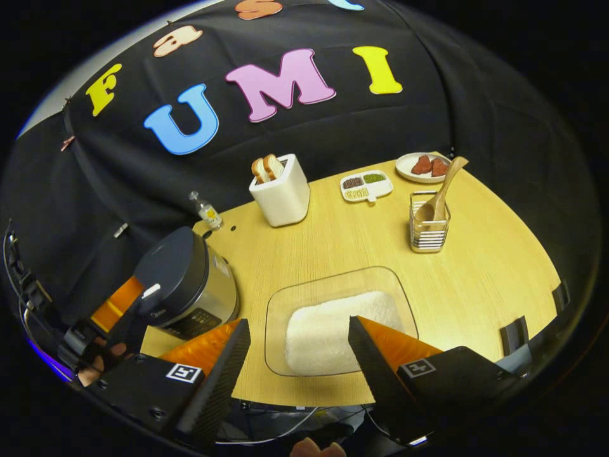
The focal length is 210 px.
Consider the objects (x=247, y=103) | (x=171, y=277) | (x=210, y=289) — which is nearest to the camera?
(x=171, y=277)

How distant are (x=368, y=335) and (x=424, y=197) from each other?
0.381 m

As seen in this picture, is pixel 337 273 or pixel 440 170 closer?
pixel 337 273

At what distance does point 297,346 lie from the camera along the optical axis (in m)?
0.306

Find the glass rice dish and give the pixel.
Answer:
[342, 317]

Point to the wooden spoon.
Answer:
[439,190]

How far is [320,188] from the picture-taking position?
0.720 metres

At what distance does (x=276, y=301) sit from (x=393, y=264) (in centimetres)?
26.4

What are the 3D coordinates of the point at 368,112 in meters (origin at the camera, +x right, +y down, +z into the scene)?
(0.274, -0.547, 0.686)

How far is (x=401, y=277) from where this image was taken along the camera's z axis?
0.353 metres

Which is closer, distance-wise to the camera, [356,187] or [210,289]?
[210,289]

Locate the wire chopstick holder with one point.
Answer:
(429, 227)

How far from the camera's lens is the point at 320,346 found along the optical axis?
293mm

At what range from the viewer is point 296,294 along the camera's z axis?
1.351 feet

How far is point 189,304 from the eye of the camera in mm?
288

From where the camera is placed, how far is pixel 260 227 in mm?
668

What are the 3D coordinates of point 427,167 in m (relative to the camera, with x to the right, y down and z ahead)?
(0.408, -0.228, 0.552)

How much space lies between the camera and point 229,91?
566 mm

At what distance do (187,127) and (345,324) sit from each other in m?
0.909

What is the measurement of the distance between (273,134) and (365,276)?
680mm
